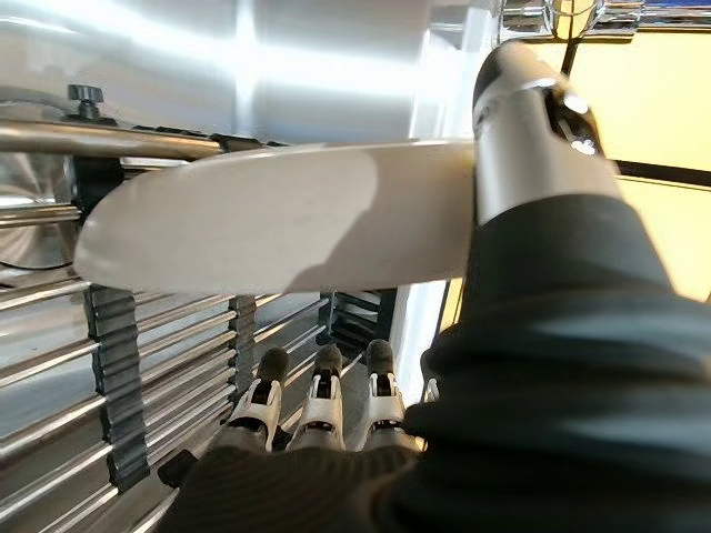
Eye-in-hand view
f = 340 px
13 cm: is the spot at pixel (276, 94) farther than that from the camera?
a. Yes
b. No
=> a
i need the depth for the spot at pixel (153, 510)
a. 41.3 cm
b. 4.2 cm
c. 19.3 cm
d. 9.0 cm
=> c
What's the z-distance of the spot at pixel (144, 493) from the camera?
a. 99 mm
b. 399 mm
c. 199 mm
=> c
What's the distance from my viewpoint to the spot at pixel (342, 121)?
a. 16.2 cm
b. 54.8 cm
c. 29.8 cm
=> c
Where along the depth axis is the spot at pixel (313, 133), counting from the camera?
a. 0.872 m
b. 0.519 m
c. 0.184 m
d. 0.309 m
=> d
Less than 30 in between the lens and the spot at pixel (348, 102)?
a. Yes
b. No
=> a
